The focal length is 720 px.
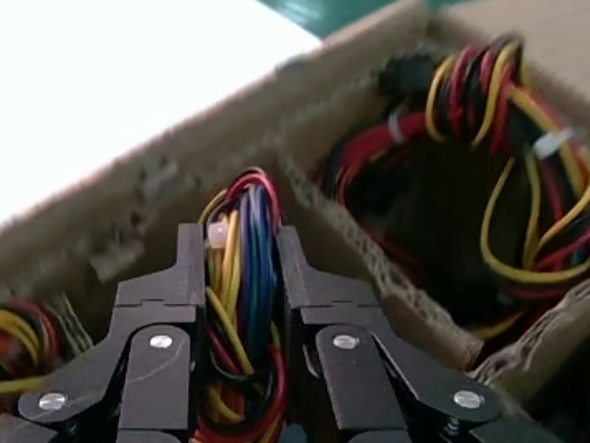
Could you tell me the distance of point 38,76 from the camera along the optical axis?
70.4 cm

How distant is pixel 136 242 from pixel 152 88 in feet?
1.651

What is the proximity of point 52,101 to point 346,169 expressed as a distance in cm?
50.7

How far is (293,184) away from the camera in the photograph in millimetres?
246

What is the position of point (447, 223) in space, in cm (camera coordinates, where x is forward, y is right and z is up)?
(26.8, 5.3, -0.1)

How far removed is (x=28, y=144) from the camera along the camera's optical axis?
64.6 centimetres

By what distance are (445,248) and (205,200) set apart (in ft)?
0.304

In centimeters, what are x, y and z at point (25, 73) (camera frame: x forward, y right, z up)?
(70.9, -27.5, 15.2)

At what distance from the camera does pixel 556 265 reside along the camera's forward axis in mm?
225

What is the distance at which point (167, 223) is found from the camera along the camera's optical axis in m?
0.227

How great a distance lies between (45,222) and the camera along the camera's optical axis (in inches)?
8.12

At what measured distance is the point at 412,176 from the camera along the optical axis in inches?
10.46

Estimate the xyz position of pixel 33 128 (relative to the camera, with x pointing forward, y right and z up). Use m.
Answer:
(0.661, -0.249, 0.089)

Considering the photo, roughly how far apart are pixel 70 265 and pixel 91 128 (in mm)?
478

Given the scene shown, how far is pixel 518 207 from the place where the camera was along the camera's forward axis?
0.789 feet

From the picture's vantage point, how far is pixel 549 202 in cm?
23.0
